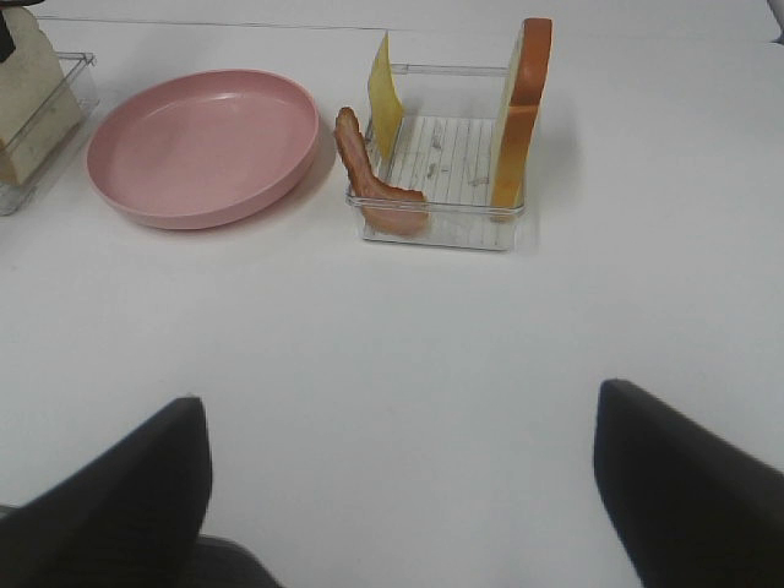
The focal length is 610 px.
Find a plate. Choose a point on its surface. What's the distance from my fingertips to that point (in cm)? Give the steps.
Where the fingertips would meet: at (393, 429), depth ≈ 12.0 cm
Plate: at (205, 147), depth ≈ 57.1 cm
Forward = object depth - fingertip depth = 57.1 - 12.0 = 45.1 cm
Right of the fingertips ≈ -17.4 cm
Down from the fingertips ≈ -14.6 cm
Distance = √(forward² + right² + down²) = √(45.1² + (-17.4)² + (-14.6)²) = 50.5 cm
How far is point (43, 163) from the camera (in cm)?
57.2
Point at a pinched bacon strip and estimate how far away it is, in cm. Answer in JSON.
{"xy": [404, 223], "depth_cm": 46.6}
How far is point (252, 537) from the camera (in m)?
0.346
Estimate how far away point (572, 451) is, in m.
0.368
